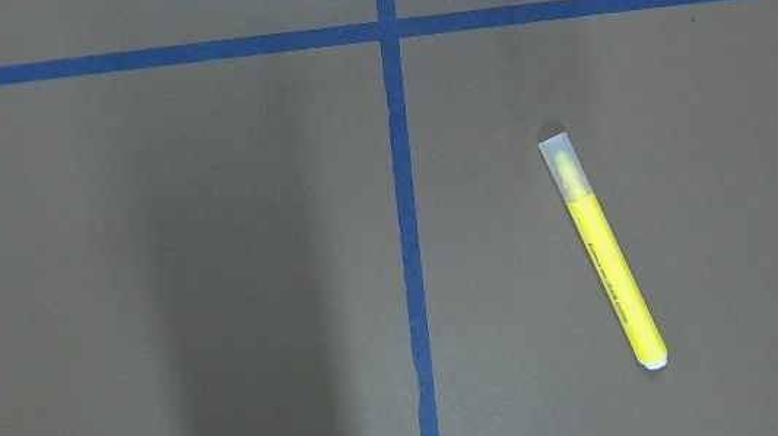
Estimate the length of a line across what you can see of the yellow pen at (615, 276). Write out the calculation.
Physical size ~ 13.8 cm
Endpoints: (549, 131), (658, 368)
Apparent size = sqrt((658 - 549)**2 + (368 - 131)**2) = 261 px
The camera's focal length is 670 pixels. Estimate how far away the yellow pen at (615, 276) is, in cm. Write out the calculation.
Depth = focal length * physical size / apparent size = 670 * 13.8 / 261 = 35.4 cm
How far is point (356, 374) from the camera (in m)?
0.371
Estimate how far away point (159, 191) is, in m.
0.368
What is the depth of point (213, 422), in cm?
37.5
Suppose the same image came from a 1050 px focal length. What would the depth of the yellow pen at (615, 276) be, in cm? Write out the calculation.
Depth = focal length * physical size / apparent size = 1050 * 13.8 / 261 = 55.5 cm
